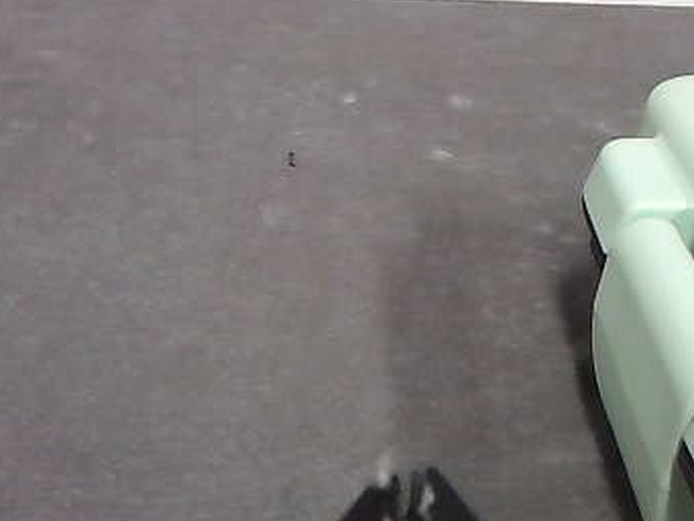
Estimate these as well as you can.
- Which one is less deep in the scene, the surface at (x=344, y=261) or the surface at (x=367, y=123)?
a: the surface at (x=367, y=123)
b: the surface at (x=344, y=261)
- b
- I want the one farther from the camera, the surface at (x=45, y=285) or the surface at (x=84, y=410).
a: the surface at (x=84, y=410)
b: the surface at (x=45, y=285)
- b
- Which of these two is further from the camera: the surface at (x=475, y=456), the surface at (x=365, y=265)?
a: the surface at (x=475, y=456)
b: the surface at (x=365, y=265)
- b
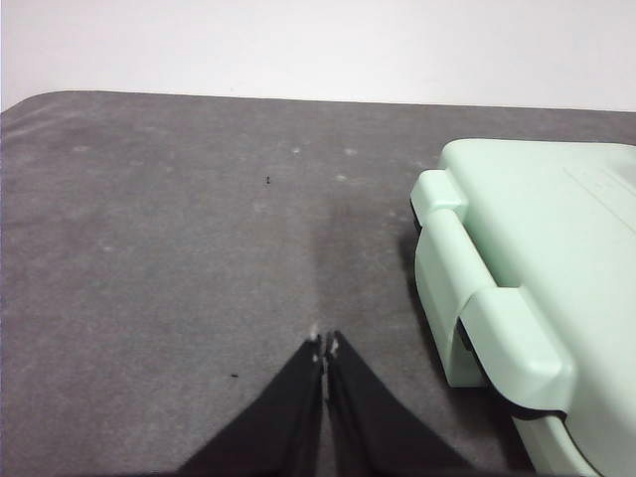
- Which one is less deep in the scene, the surface at (x=100, y=378) or the surface at (x=221, y=317)?
a: the surface at (x=221, y=317)
b: the surface at (x=100, y=378)
- b
- I want the one farther from the camera, the surface at (x=436, y=227) or the surface at (x=605, y=101).
a: the surface at (x=436, y=227)
b: the surface at (x=605, y=101)
- b
- Which of these two is further from the camera: the surface at (x=125, y=263), the surface at (x=620, y=254)?
a: the surface at (x=620, y=254)
b: the surface at (x=125, y=263)
- b
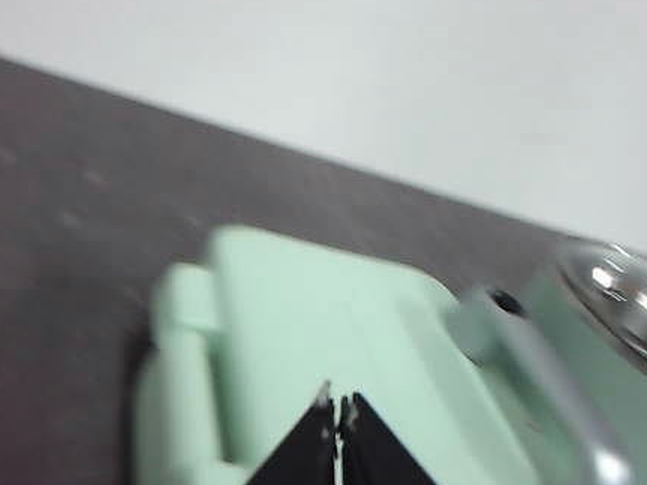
- Which one is less deep in the scene, the surface at (x=318, y=110) or the surface at (x=11, y=273)?
a: the surface at (x=11, y=273)
b: the surface at (x=318, y=110)
- a
- Which of these two is further from the camera: the surface at (x=340, y=166), the surface at (x=315, y=0)?
a: the surface at (x=315, y=0)
b: the surface at (x=340, y=166)
- b
